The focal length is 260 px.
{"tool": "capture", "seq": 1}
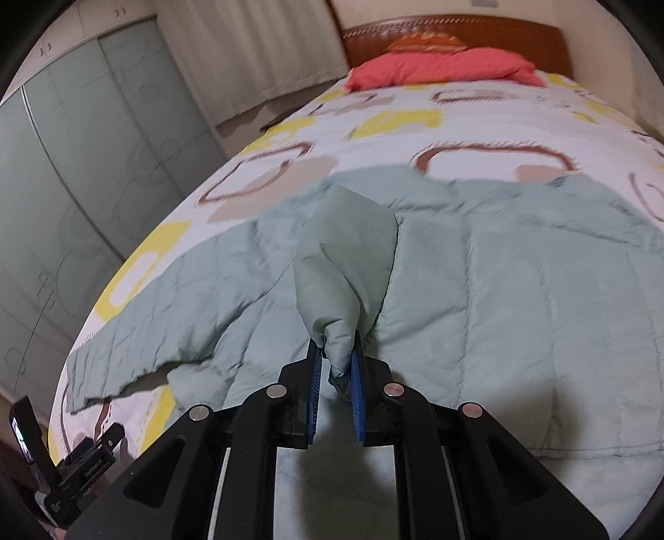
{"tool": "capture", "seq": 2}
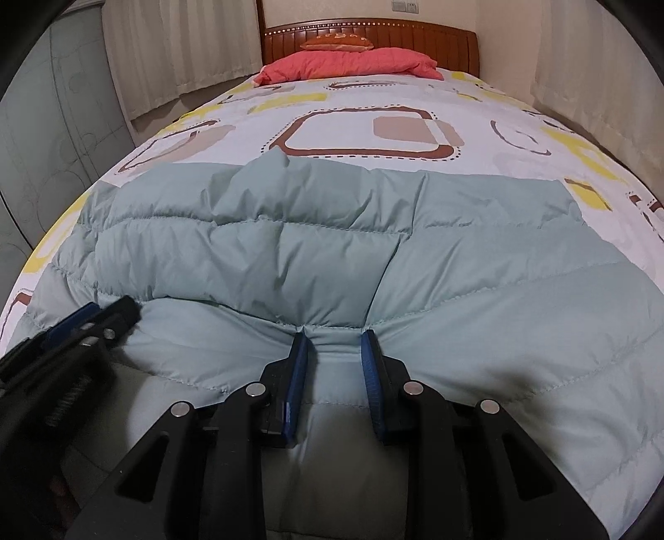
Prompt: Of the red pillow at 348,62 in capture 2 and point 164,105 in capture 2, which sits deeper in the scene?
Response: That's point 164,105 in capture 2.

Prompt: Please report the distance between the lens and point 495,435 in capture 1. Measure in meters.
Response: Close to 0.051 meters.

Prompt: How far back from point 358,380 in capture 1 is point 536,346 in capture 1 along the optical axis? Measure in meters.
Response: 0.023 meters more distance.

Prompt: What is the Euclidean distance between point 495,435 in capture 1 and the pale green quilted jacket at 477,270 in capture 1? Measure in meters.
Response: The distance is about 0.118 meters.

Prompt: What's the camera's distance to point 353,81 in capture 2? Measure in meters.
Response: Maybe 0.684 meters.

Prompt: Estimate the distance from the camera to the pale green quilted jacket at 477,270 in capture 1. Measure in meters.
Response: Depth: 0.148 meters.

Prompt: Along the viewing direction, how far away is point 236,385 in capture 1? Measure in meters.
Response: Maybe 0.143 meters.

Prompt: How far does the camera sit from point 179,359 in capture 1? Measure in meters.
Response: It's roughly 0.160 meters from the lens.

